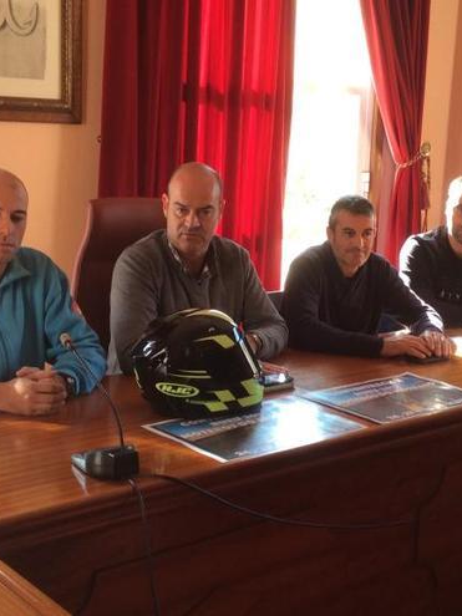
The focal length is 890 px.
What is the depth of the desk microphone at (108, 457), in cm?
137.4
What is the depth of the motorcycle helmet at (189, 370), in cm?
171.2
